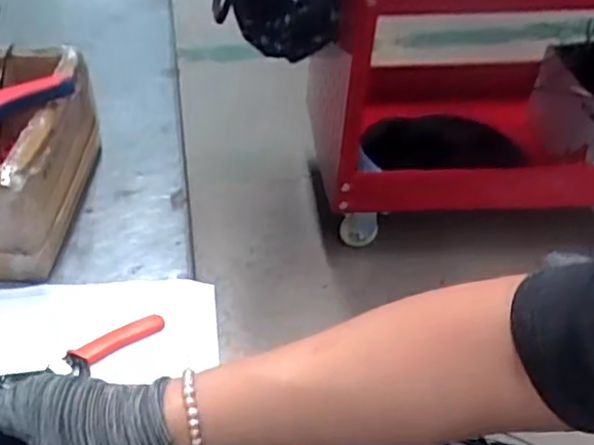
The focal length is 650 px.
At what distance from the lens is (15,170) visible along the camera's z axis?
56.3 centimetres

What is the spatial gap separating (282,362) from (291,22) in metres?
1.047

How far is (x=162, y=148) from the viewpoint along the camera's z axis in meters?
0.842

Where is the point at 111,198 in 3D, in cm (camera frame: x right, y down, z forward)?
(-21.3, -2.6, 73.9)

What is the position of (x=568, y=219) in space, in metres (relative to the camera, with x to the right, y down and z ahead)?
(0.568, 0.005, 1.471)

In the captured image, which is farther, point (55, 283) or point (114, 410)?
point (55, 283)

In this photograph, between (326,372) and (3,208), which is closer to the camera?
(326,372)

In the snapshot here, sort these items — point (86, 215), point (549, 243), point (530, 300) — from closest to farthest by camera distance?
point (530, 300) < point (86, 215) < point (549, 243)

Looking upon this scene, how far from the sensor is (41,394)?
0.343 meters

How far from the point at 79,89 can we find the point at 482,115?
47.01 inches

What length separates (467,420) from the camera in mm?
349

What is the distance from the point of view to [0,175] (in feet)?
1.823

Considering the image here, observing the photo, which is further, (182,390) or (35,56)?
(35,56)

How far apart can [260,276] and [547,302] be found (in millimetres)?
1097

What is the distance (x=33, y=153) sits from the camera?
597mm

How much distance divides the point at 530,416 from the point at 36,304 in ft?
1.437

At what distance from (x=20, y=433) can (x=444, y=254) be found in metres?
1.183

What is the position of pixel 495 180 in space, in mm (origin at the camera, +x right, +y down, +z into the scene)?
(379, -71, 1353)

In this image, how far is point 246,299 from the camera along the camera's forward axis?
1379mm

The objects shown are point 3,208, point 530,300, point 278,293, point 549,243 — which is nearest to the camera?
point 530,300

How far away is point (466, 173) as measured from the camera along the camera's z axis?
1333mm

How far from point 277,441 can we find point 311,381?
50mm

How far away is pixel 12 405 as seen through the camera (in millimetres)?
338
